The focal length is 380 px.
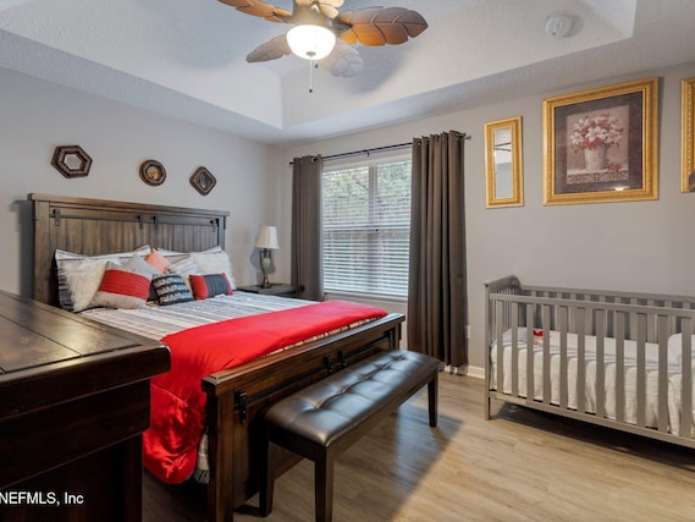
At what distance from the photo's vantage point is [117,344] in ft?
1.97

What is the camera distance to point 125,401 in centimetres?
55

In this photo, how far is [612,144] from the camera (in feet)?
9.22

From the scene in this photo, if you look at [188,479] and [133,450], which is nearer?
[133,450]

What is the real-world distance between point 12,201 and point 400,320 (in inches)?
116

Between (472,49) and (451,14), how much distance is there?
319mm

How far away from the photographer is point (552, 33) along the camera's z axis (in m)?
2.45

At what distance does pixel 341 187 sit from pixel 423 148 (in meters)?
1.13

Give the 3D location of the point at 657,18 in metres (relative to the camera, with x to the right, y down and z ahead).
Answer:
(1.71, -1.33, 2.12)

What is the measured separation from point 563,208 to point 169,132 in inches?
141

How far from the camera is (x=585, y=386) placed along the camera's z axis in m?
2.25

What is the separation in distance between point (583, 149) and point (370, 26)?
1919mm

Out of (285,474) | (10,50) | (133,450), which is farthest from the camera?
(10,50)

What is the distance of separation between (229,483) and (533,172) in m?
3.03

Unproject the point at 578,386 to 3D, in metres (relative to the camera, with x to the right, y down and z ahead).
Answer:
(1.36, 0.74, 2.25)

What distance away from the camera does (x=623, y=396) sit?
213 centimetres

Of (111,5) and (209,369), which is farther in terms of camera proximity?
(111,5)

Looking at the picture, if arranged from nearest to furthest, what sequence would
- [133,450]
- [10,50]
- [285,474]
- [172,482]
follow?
[133,450], [172,482], [285,474], [10,50]

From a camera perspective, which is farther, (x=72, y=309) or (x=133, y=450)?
(x=72, y=309)

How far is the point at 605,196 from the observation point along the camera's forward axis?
2.84 meters

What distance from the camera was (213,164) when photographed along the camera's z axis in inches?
160

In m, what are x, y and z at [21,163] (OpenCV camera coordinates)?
(-2.41, -0.72, 2.74)

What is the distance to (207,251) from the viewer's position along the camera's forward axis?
382cm
